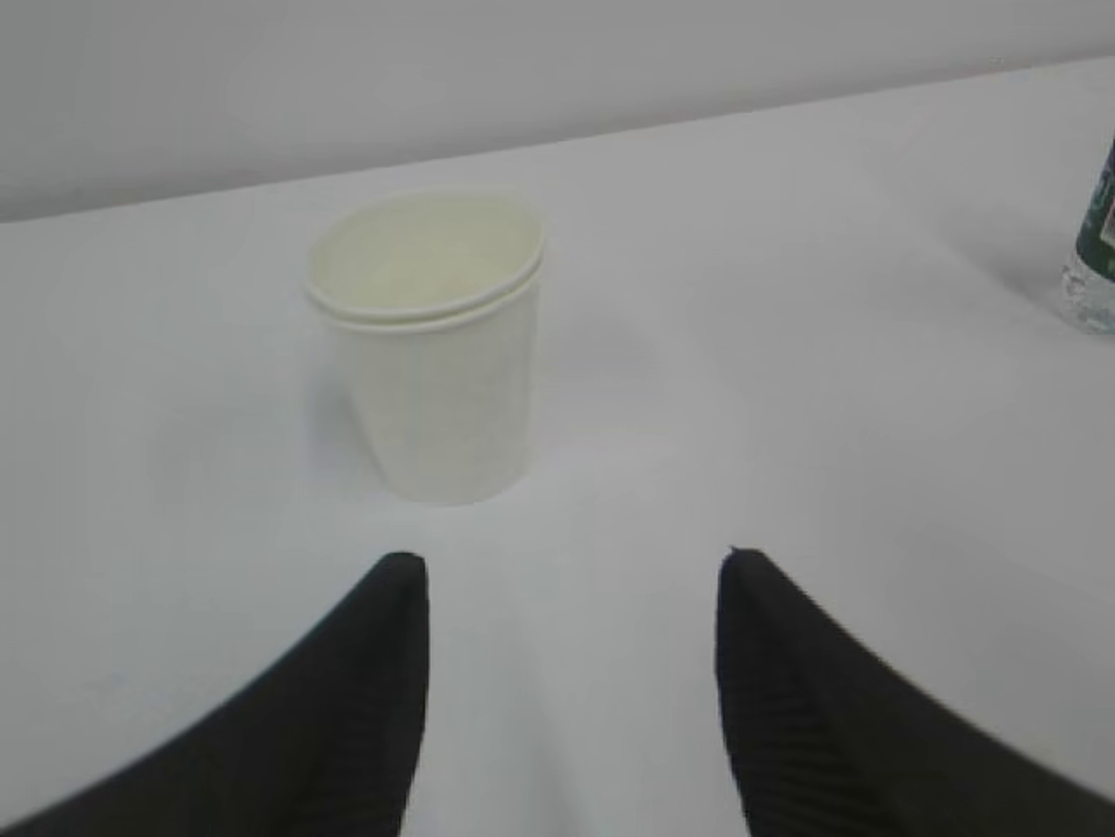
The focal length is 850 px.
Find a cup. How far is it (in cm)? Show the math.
Position in the image: (424, 279)
Opposite edges: (408, 498), (429, 191)
Size in the image = √((429 - 408)² + (498 - 191)²) = 308 px
Actual size ≈ 10.0 cm
Distance from the camera = focal length × actual size / size in the image = 850 × 10.0 / 308 = 27.6 cm
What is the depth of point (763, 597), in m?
0.099
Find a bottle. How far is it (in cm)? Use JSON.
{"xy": [1089, 271], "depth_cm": 34.5}
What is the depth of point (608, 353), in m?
0.345
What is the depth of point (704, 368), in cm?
33.5
